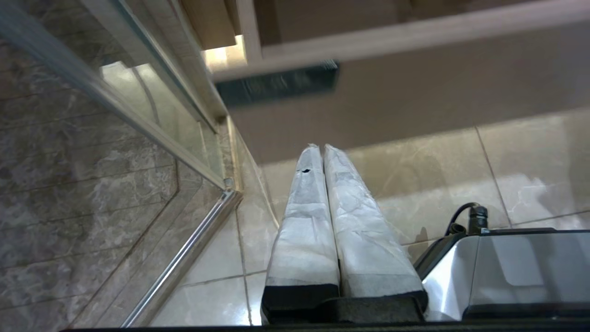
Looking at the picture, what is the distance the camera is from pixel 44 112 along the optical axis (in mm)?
615

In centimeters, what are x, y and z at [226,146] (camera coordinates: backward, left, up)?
(-58.1, 12.3, 4.7)

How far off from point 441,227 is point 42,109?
0.83 m

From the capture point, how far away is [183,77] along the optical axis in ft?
1.42

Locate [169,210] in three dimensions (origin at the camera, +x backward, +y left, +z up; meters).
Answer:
(-0.548, 0.220, -0.074)

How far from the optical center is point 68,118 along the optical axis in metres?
0.61

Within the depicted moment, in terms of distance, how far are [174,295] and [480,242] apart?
0.48 m

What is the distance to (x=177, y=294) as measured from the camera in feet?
1.73

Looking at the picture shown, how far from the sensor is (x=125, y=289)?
51.1cm

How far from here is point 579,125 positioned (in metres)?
0.64

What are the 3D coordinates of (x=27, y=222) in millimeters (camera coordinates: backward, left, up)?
(-550, 477, -94)

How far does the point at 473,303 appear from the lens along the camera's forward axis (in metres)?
0.33

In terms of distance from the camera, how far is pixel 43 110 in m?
0.62

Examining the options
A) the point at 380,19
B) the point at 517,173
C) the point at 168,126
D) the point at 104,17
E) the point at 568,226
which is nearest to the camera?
the point at 104,17

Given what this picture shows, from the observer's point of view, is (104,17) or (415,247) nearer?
(104,17)

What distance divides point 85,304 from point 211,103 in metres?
0.40

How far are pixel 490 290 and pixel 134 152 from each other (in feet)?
2.02

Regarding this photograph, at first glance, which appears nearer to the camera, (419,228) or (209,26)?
(209,26)

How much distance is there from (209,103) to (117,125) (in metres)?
0.22

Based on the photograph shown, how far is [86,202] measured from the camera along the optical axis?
0.56m

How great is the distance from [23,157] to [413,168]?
2.531ft

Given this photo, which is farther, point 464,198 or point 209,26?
point 464,198

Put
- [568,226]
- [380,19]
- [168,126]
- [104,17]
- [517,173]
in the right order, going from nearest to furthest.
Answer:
[104,17]
[168,126]
[380,19]
[568,226]
[517,173]
